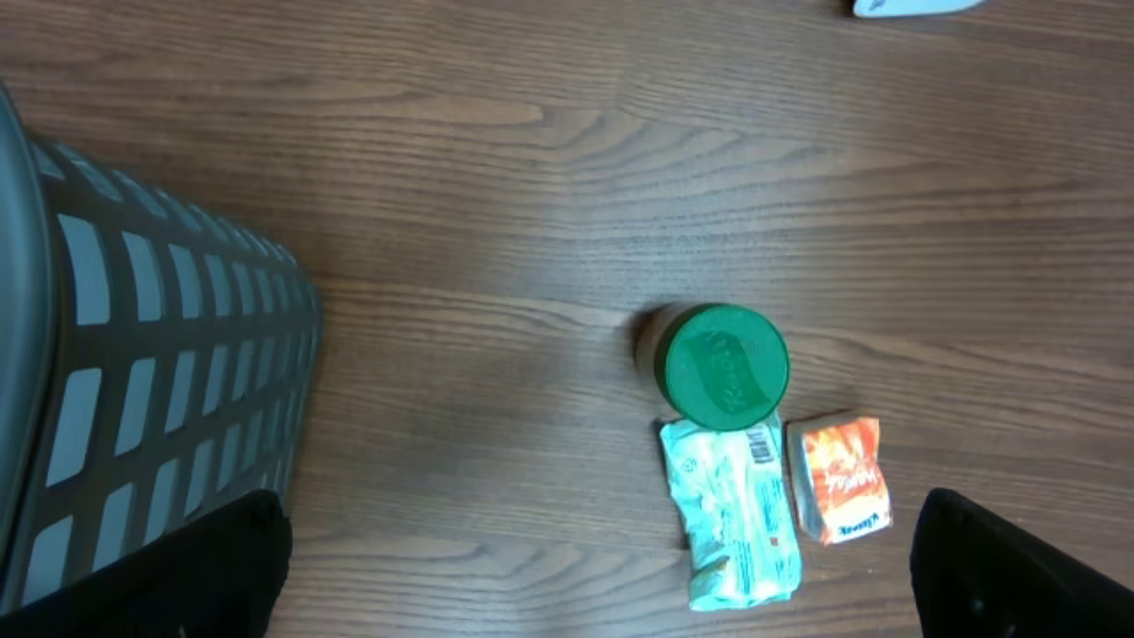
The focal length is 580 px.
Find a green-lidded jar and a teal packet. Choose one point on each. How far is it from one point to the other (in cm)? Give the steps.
Green-lidded jar: pixel (714, 362), depth ≈ 29.4 cm
Teal packet: pixel (722, 463), depth ≈ 35.7 cm
Gap in the image plane ≈ 7.0 cm
Depth gap = 35.7 - 29.4 = 6.3 cm
Straight-line distance = sqrt(gap in the image plane^2 + depth gap^2) = sqrt(7.0^2 + 6.3^2) = 9.4 cm
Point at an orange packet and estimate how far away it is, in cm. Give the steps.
Pixel: (840, 490)
Edge pixels: (831, 418), (847, 539)
Apparent size = sqrt((847 - 831)^2 + (539 - 418)^2) = 122 px
True size ≈ 7.6 cm
Distance = focal length * true size / apparent size = 580 * 7.6 / 122 = 36.1 cm
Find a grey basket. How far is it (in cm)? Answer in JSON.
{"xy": [160, 325], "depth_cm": 15.7}
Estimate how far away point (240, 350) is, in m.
0.220
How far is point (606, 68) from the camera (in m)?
0.369
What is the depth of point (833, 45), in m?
0.376
